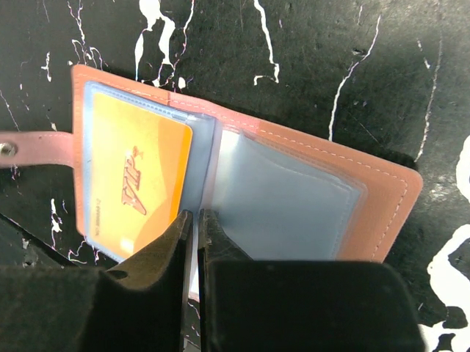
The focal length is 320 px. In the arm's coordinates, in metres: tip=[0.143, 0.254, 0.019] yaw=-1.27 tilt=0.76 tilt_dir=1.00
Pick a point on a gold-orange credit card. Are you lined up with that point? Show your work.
Gold-orange credit card: at (140, 142)
Spot straight below the gripper: (203, 210)
Error right in the picture ≈ -0.025 m
Error up in the picture ≈ 0.034 m
Picture right, in the arm's axes = (cos(yaw), sin(yaw)) = (cos(-1.27), sin(-1.27)) = (0.296, -0.955)
Picture up, in the arm's axes = (-sin(yaw), cos(yaw)) = (0.955, 0.296)
Move = error right · picture right + error up · picture up = -0.025 · (0.296, -0.955) + 0.034 · (0.955, 0.296) = (0.025, 0.034) m
New position = tip + move = (0.143, 0.254) + (0.025, 0.034) = (0.168, 0.288) m
Length of the move = √(0.025² + 0.034²) = 0.042 m
Lined up (within 0.02 m)? 0.042 ≥ 0.02, so no
